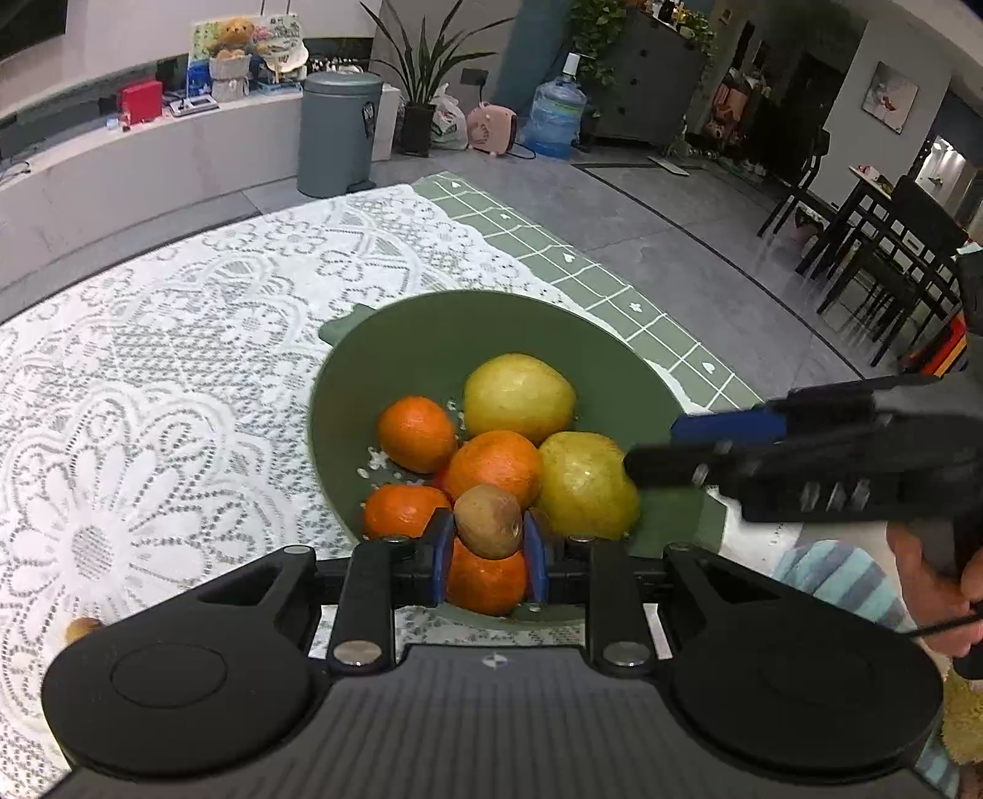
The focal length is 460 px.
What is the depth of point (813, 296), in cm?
199.2
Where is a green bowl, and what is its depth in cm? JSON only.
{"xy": [421, 345], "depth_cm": 26.3}
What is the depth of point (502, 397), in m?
0.256
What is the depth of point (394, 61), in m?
1.416
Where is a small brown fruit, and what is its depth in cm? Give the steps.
Position in the image: (486, 511)
Edge pixels: (486, 483), (489, 559)
Apparent span = sqrt((489 - 486)**2 + (559 - 483)**2) = 76 px
Actual span ~ 2.6 cm
Depth = focal length * actual span / apparent span = 460 * 2.6 / 76 = 15.7 cm
